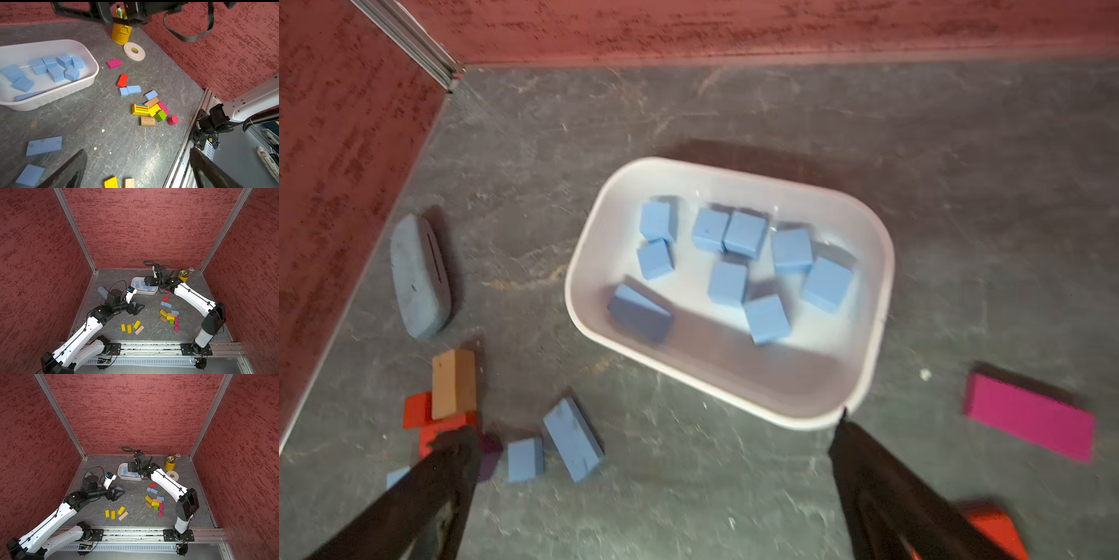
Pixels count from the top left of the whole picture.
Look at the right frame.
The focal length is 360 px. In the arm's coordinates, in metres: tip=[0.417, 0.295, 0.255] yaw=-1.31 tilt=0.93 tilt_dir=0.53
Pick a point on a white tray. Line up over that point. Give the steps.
White tray: at (700, 382)
Where the gripper would land: (750, 429)
Error right in the image ≈ -0.025 m
Error up in the image ≈ 0.030 m
Image right, in the arm's axes = (cos(yaw), sin(yaw)) = (cos(-1.31), sin(-1.31)) = (0.258, -0.966)
Image up, in the arm's axes = (-sin(yaw), cos(yaw)) = (0.966, 0.258)
Move = error right × image right + error up × image up = -0.025 × (0.258, -0.966) + 0.030 × (0.966, 0.258) = (0.023, 0.032) m
Goal = tip + move = (0.417, 0.295) + (0.023, 0.032) = (0.440, 0.327) m
Distance to move = √(0.023² + 0.032²) = 0.039 m
Lined up to begin with (within 0.02 m)? 0.039 ≥ 0.02, so no
